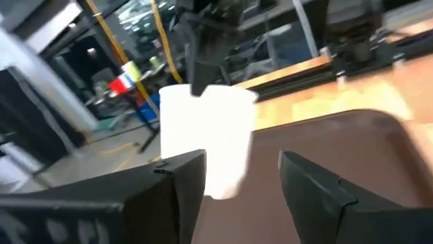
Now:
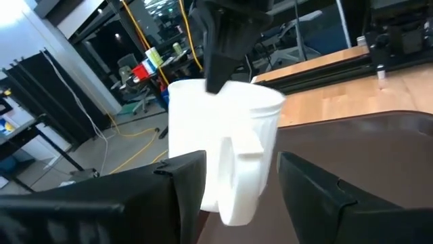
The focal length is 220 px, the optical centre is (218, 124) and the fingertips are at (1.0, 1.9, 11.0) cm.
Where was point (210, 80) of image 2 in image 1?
[194, 84]
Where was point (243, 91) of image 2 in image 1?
[224, 93]
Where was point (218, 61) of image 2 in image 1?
[200, 68]
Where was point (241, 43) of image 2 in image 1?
[219, 53]
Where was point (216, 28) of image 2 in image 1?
[197, 40]
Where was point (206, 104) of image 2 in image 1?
[193, 106]
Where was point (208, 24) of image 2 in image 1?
[190, 37]
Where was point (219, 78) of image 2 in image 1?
[202, 82]
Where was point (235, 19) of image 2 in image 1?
[213, 34]
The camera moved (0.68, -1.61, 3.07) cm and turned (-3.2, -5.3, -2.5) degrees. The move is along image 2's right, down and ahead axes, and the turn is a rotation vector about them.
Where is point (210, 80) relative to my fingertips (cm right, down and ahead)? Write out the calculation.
In image 1: (194, 84)
Lens distortion: small
With the camera's turn undone = (194, 84) rotated by (3.2, 5.3, 2.5) degrees = (216, 71)
Disparity in y = 71 - 80 = -9 px, too small to triangulate
Depth ≈ 19.9 cm
Right of the camera = (x - centre x) × depth / focal length = (210 - 218) × 19.9 / 220 = -0.7 cm
Down from the camera = (y - centre y) × depth / focal length = (80 - 124) × 19.9 / 220 = -4.0 cm
From the fingertips = (right, down, depth) - fingertips = (-0.7, -4.0, 19.9) - (1.0, 1.9, 11.0) = (-1.7, -5.9, 8.9) cm
If I closed now, would that point be between the fingertips? no
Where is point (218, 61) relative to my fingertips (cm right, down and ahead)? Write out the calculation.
In image 1: (200, 68)
Lens distortion: small
With the camera's turn undone = (200, 68) rotated by (3.2, 5.3, 2.5) degrees = (223, 55)
Disparity in y = 55 - 61 = -6 px, too small to triangulate
Depth ≈ 19.2 cm
Right of the camera = (x - centre x) × depth / focal length = (218 - 218) × 19.2 / 220 = 0.0 cm
Down from the camera = (y - centre y) × depth / focal length = (61 - 124) × 19.2 / 220 = -5.5 cm
From the fingertips = (right, down, depth) - fingertips = (0.0, -5.5, 19.2) - (1.0, 1.9, 11.0) = (-1.0, -7.4, 8.2) cm
If I closed now, would that point be between the fingertips? no
